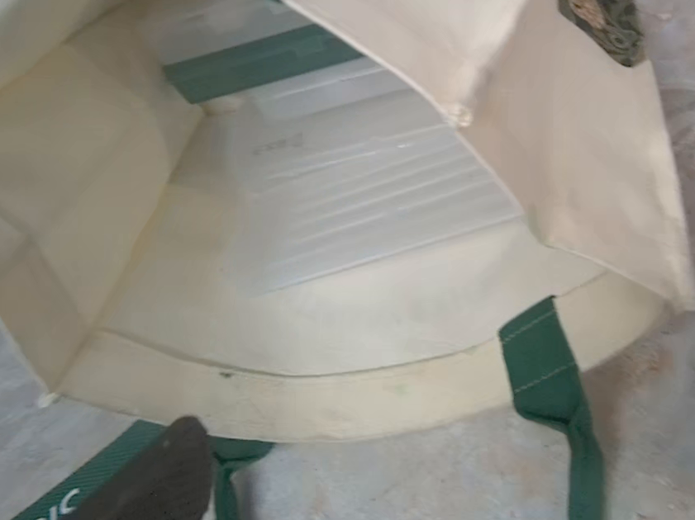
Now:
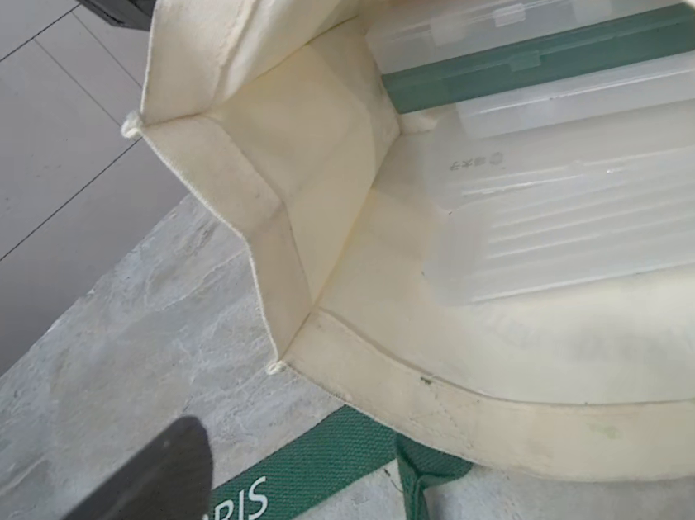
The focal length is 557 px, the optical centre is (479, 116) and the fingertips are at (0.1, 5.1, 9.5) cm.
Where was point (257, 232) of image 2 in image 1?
out of view
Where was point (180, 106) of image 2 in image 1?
out of view
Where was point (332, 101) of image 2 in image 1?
[100, 105]
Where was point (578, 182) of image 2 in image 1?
[373, 160]
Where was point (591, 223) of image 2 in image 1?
[381, 202]
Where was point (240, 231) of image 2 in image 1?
out of view
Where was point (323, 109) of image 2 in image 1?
[86, 117]
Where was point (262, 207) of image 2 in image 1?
out of view
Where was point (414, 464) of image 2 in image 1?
[217, 454]
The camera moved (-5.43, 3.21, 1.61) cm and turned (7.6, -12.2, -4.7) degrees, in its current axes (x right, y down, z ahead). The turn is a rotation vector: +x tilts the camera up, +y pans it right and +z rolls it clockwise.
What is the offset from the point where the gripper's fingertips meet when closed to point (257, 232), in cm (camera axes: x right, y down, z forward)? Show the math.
Same point in image 1: out of view, so can't triangulate
Estimated depth ≈ 22.6 cm
Right of the camera ≈ -9.0 cm
Down from the camera ≈ 4.4 cm
From the fingertips = (right, down, depth) - fingertips = (-9.0, 4.4, 22.6) - (0.1, 5.1, 9.5) = (-9.1, -0.7, 13.1) cm
Between the fingers? no
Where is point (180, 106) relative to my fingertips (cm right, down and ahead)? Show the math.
Same point in image 1: out of view, so can't triangulate
Estimated depth ≈ 22.2 cm
Right of the camera = (x - centre x) × depth / focal length = (180 - 479) × 22.2 / 557 = -11.9 cm
Down from the camera = (y - centre y) × depth / focal length = (106 - 116) × 22.2 / 557 = -0.4 cm
From the fingertips = (right, down, depth) - fingertips = (-11.9, -0.4, 22.2) - (0.1, 5.1, 9.5) = (-12.0, -5.5, 12.7) cm
Between the fingers? no
